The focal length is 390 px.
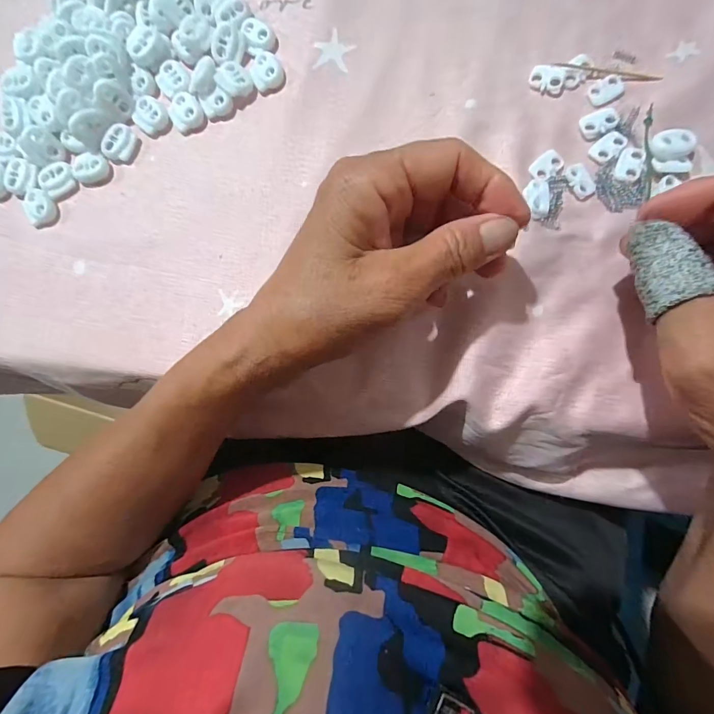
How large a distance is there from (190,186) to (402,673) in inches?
10.48

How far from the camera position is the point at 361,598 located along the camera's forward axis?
16.5 centimetres

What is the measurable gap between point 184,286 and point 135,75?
0.434 feet

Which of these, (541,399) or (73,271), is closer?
(541,399)

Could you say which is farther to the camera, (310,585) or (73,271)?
(73,271)

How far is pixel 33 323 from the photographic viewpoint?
0.780 ft

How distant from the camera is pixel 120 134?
0.23m

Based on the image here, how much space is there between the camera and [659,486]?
247 millimetres

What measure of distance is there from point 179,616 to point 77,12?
1.099ft

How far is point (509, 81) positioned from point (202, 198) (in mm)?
190

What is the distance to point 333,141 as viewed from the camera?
226 millimetres

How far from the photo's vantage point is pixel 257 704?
129 mm

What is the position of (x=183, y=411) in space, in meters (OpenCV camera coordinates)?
(-0.079, 0.025, 0.177)

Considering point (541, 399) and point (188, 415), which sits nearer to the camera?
point (188, 415)

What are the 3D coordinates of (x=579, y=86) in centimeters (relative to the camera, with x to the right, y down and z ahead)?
(12.3, -15.0, 21.5)

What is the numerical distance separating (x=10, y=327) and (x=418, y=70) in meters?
0.29

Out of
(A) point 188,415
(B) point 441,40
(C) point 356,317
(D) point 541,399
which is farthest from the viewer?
(B) point 441,40

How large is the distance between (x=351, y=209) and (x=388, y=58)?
0.468ft

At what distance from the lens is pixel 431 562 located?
20.7cm

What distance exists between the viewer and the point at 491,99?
22.0 centimetres

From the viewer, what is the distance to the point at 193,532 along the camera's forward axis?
228 millimetres

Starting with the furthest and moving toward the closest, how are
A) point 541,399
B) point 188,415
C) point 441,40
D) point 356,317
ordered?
point 441,40
point 541,399
point 188,415
point 356,317

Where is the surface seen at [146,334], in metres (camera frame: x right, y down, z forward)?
(-0.126, -0.014, 0.232)
